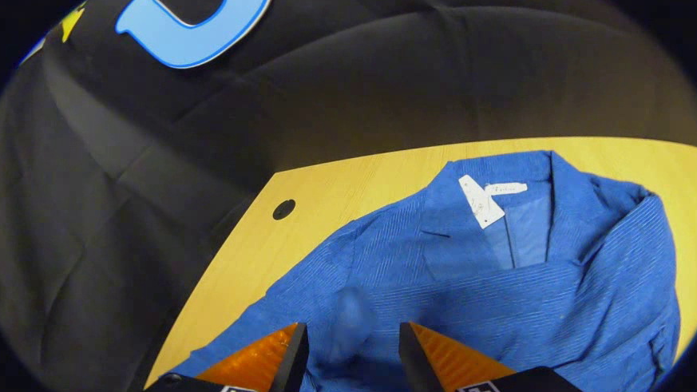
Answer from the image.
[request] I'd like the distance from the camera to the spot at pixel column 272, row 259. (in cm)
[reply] 35.7
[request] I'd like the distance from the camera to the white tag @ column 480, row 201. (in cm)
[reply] 26.1
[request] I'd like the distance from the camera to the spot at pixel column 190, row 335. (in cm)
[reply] 30.2
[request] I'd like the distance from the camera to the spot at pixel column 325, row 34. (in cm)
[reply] 27.6
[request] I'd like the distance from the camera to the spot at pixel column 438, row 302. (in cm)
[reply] 19.1
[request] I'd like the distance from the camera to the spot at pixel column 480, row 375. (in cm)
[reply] 6.5
